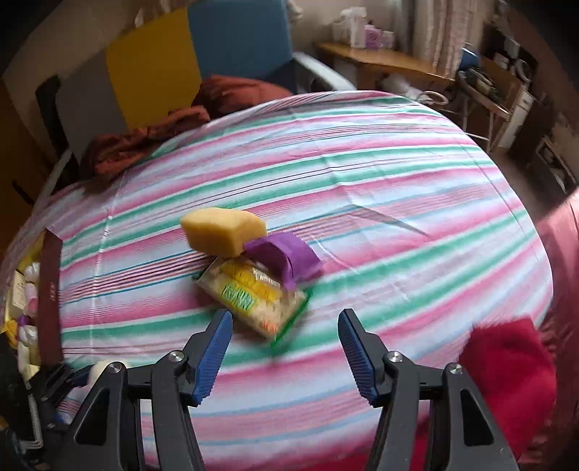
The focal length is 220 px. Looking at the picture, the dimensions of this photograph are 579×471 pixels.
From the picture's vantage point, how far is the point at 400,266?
218 millimetres

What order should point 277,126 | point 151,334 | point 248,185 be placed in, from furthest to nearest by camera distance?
point 277,126 > point 248,185 > point 151,334

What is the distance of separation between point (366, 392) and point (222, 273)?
17.0cm

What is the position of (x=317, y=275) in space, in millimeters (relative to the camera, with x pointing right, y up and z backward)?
(34, -23, -221)

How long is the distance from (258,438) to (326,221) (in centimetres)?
24.0

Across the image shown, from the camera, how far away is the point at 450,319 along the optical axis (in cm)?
18.2

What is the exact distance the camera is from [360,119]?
1.159ft

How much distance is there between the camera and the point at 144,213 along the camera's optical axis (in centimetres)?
28.5

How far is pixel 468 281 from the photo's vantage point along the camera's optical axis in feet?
0.650

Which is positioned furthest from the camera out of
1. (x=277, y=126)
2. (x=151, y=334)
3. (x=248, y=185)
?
(x=277, y=126)

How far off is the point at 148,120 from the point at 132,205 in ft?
2.368

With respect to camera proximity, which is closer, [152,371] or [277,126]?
[152,371]

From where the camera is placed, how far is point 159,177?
320 millimetres

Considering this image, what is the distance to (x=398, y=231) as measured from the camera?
0.239 meters

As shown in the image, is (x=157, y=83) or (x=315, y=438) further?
(x=157, y=83)

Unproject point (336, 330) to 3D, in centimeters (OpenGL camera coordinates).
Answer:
(4.8, -7.1, -19.3)

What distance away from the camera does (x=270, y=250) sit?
20.1cm

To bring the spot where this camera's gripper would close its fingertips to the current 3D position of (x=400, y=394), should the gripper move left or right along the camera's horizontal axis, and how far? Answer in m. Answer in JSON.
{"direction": "right", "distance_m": 0.036}

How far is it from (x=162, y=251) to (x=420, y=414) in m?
0.343

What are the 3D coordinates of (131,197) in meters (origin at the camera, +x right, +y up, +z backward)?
(-0.260, 0.095, -0.306)

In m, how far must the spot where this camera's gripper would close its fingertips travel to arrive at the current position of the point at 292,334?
0.076

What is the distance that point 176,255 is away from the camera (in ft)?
0.808

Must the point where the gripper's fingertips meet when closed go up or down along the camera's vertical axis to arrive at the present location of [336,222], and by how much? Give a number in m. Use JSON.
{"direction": "up", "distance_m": 0.072}

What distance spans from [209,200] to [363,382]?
0.276 m

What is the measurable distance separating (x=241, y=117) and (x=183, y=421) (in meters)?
0.448

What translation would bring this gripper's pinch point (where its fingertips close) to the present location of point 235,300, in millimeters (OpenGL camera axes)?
(-45, -6, -65)

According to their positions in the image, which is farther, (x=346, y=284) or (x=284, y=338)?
(x=346, y=284)
